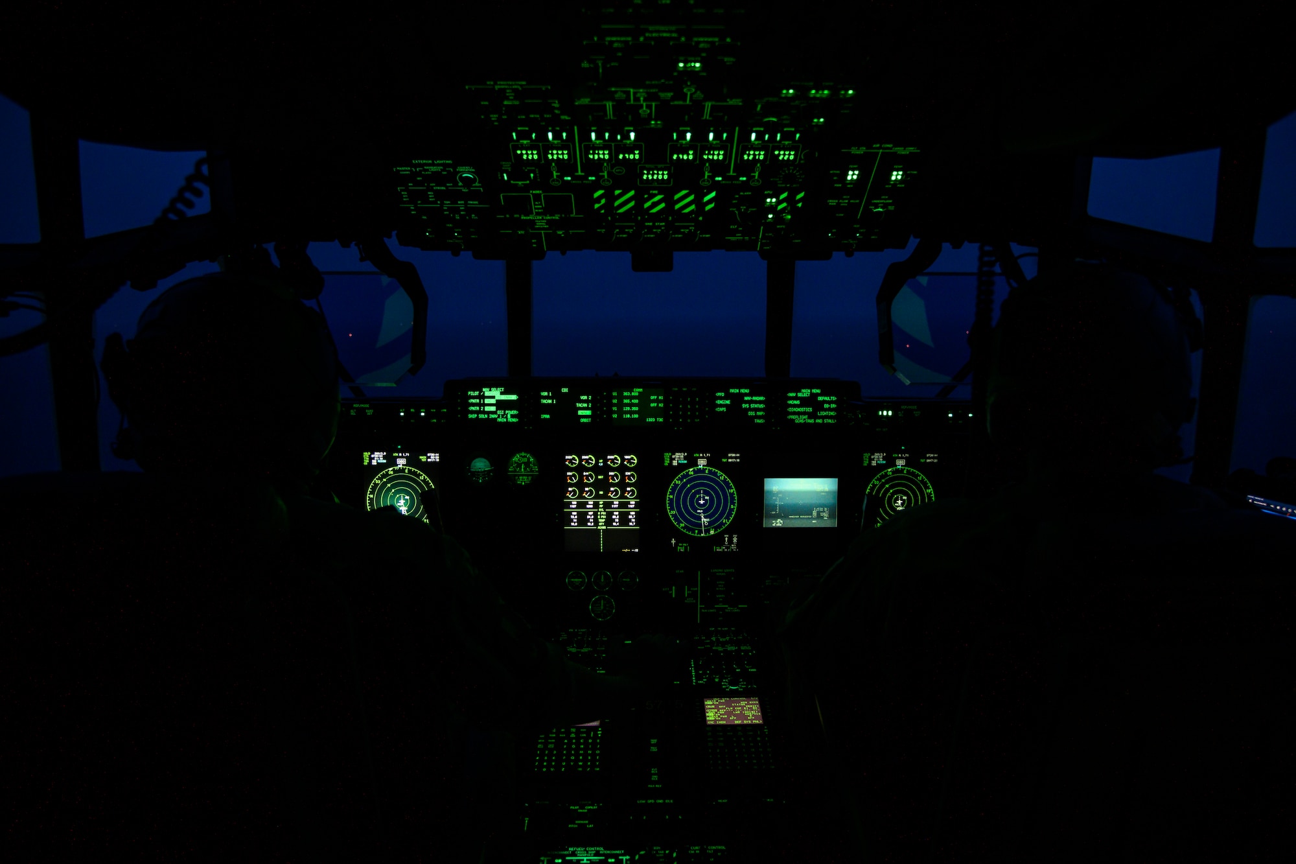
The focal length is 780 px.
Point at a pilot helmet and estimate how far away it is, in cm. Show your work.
Pixel: (227, 382)
Endpoints: (102, 366), (335, 389)
Apparent span = sqrt((335 - 102)**2 + (389 - 366)**2) = 234 px
Physical span ~ 25.6 cm
Distance = focal length * physical span / apparent span = 780 * 25.6 / 234 = 85.3 cm
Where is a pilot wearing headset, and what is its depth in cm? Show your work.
Pixel: (387, 566)
Endpoints: (159, 296), (507, 820)
Apparent span = sqrt((507 - 159)**2 + (820 - 296)**2) = 629 px
Physical span ~ 71.9 cm
Distance = focal length * physical span / apparent span = 780 * 71.9 / 629 = 89.2 cm
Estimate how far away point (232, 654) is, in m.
0.763
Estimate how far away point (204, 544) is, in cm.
72.2
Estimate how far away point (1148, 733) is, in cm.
77.2
